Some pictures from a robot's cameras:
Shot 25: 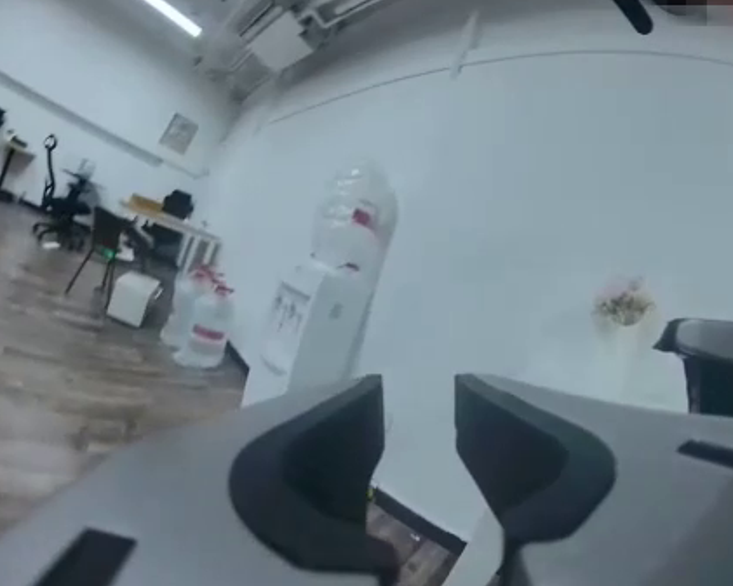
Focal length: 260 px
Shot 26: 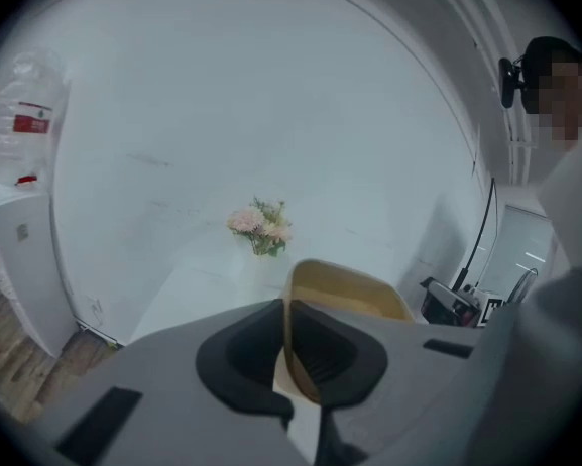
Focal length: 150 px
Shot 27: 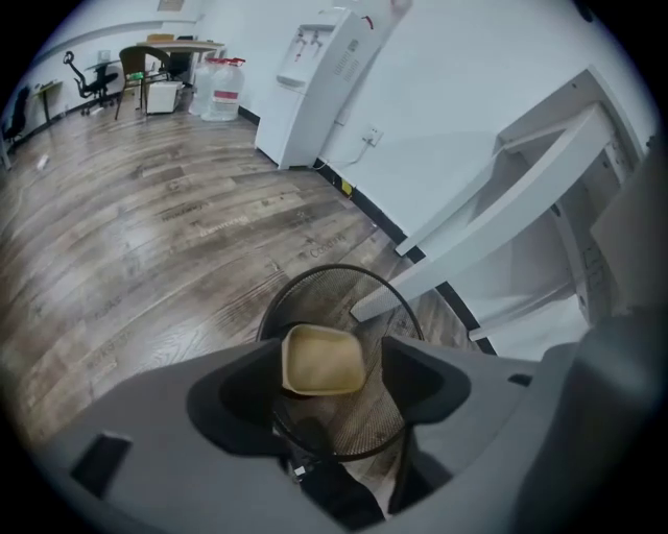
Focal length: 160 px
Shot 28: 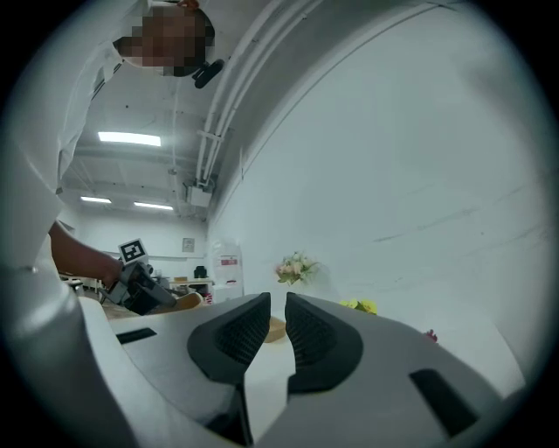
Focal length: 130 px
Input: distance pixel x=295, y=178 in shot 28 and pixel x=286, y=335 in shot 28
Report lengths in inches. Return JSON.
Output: {"estimate_in": 31.3}
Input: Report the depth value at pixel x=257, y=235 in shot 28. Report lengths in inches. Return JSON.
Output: {"estimate_in": 43.8}
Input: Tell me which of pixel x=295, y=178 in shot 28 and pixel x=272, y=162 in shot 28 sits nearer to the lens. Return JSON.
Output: {"estimate": "pixel x=295, y=178 in shot 28"}
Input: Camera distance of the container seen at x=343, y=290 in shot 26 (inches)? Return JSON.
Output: {"estimate_in": 6.3}
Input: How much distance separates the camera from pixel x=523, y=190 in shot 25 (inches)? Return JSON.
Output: {"estimate_in": 32.0}
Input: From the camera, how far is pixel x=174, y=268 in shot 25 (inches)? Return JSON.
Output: {"estimate_in": 134.8}
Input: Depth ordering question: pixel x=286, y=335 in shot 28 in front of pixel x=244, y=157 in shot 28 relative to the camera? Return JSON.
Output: {"estimate": true}
